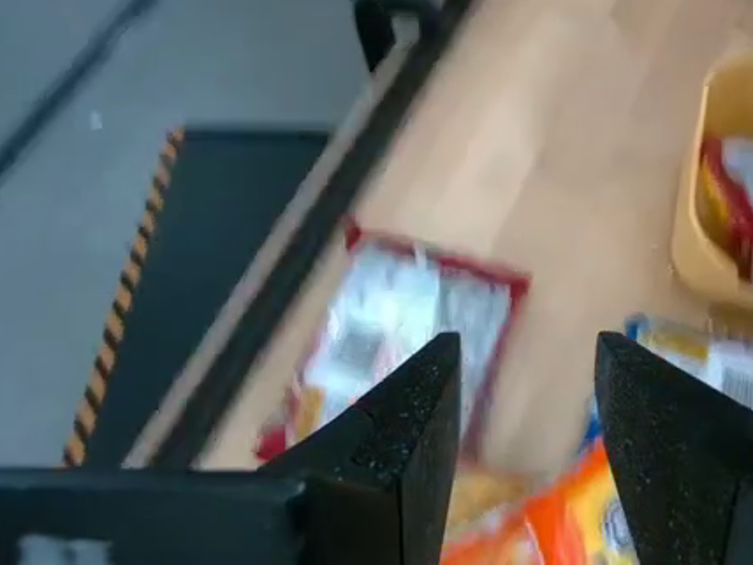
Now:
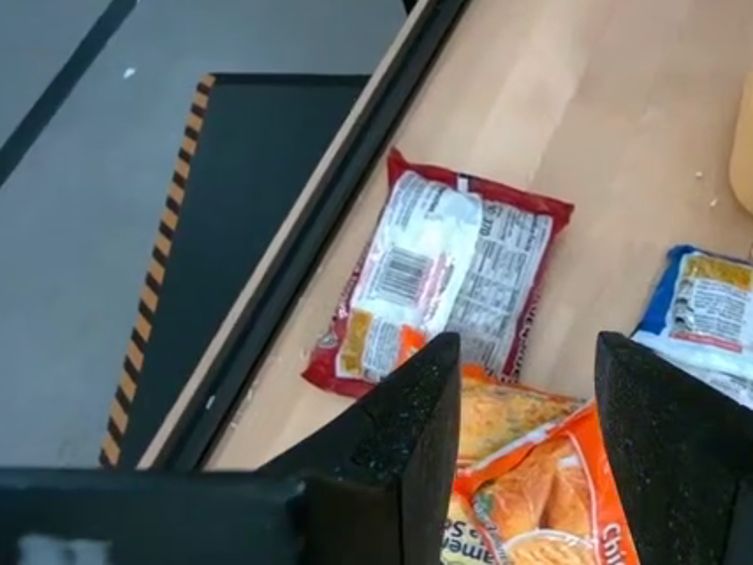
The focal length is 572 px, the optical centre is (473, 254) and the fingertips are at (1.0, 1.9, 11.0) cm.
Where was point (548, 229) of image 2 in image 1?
[506, 301]
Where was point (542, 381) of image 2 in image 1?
[500, 462]
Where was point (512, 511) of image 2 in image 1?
out of view
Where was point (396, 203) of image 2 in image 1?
[353, 278]
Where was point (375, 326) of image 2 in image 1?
[329, 401]
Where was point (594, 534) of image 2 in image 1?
out of view
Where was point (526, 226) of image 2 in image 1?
[484, 299]
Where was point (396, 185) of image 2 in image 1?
[353, 258]
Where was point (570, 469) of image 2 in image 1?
[524, 557]
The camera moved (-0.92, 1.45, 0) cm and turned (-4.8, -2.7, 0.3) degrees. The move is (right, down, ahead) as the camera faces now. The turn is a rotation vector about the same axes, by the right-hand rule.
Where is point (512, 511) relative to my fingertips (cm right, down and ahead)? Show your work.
In image 1: out of view, so can't triangulate
Depth by eye ≈ 24.7 cm
Right of the camera = (x - centre x) · depth / focal length = (512 - 473) · 24.7 / 572 = 1.7 cm
Down from the camera = (y - centre y) · depth / focal length = (511 - 254) · 24.7 / 572 = 11.1 cm
Offset = (right, down, depth) - fingertips = (1.7, 11.1, 24.7) - (1.0, 1.9, 11.0) = (0.7, 9.2, 13.7) cm
Is that point where the fingertips would close? no
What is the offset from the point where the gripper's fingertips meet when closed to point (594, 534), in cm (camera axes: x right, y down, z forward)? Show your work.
In image 1: out of view, so can't triangulate
Depth by eye ≈ 24.1 cm
Right of the camera = (x - centre x) · depth / focal length = (594 - 473) · 24.1 / 572 = 5.1 cm
Down from the camera = (y - centre y) · depth / focal length = (534 - 254) · 24.1 / 572 = 11.8 cm
Offset = (right, down, depth) - fingertips = (5.1, 11.8, 24.1) - (1.0, 1.9, 11.0) = (4.1, 9.9, 13.1) cm
Is that point where the fingertips would close? no
